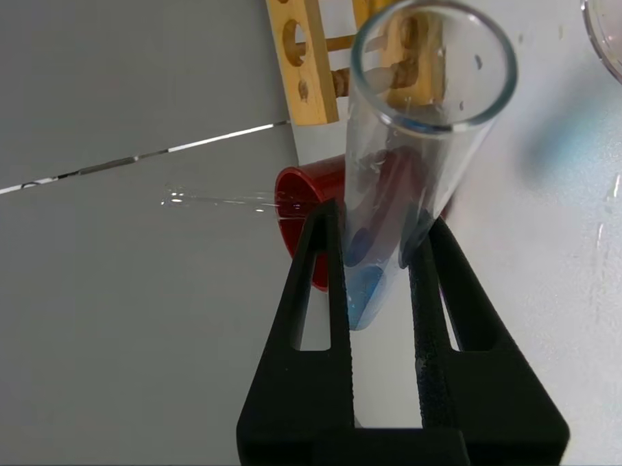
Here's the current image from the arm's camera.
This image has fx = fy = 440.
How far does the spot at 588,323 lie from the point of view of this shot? About 225 millimeters.
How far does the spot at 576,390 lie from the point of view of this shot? About 247 millimeters.
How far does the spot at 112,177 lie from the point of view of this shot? About 392 millimeters.
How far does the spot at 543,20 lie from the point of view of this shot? About 195 millimeters.
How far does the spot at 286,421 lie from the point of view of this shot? About 70 millimeters.
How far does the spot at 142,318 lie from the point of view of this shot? About 430 millimeters.
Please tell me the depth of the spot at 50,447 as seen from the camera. About 415 millimeters.
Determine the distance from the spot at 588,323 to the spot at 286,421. About 217 millimeters.
